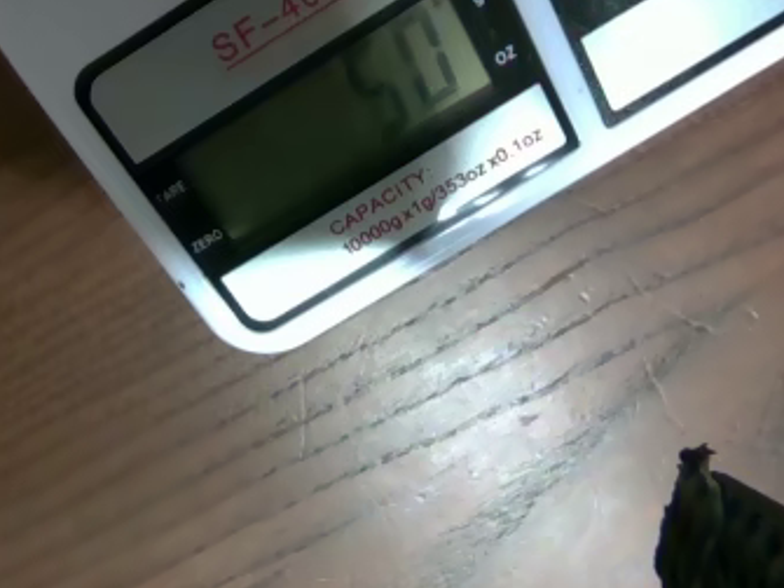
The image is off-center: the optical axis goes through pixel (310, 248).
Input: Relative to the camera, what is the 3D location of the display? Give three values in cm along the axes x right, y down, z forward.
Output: (0.1, -1.8, 12.9)
